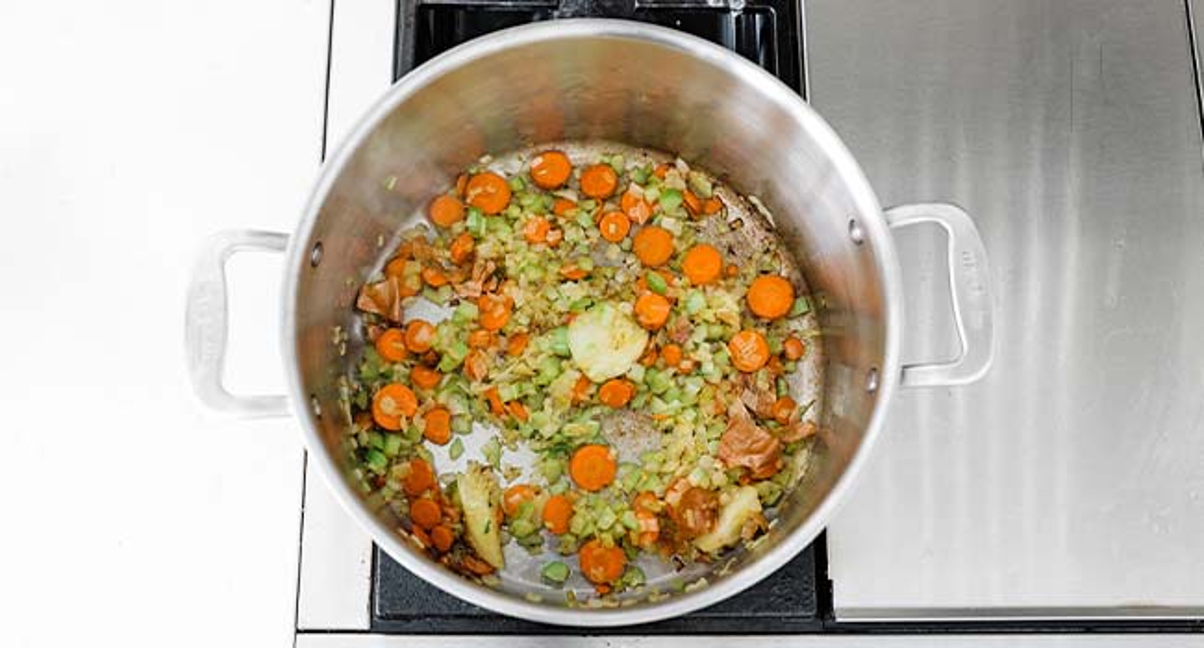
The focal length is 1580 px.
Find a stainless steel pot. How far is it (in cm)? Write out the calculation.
Position in the image: (638, 115)
Edge pixels: (215, 237), (982, 271)
Apparent size = sqrt((982 - 215)^2 + (271 - 237)^2) = 768 px
Real size ≈ 38.8 cm
Depth = focal length * real size / apparent size = 1580 * 38.8 / 768 = 79.8 cm
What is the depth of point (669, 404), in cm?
84.4
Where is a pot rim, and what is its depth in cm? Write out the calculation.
Position in the image: (869, 230)
Edge pixels: (564, 624), (641, 24)
Apparent size = sqrt((641 - 564)^2 + (624 - 24)^2) = 605 px
Real size ≈ 28.5 cm
Depth = focal length * real size / apparent size = 1580 * 28.5 / 605 = 74.4 cm
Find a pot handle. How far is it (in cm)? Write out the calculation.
Position in the image: (217, 323)
Edge pixels: (221, 410), (223, 232)
Apparent size = sqrt((223 - 221)^2 + (410 - 232)^2) = 178 px
Real size ≈ 8.1 cm
Depth = focal length * real size / apparent size = 1580 * 8.1 / 178 = 71.9 cm
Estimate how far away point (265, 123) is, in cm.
88.0
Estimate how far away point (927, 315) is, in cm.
86.0
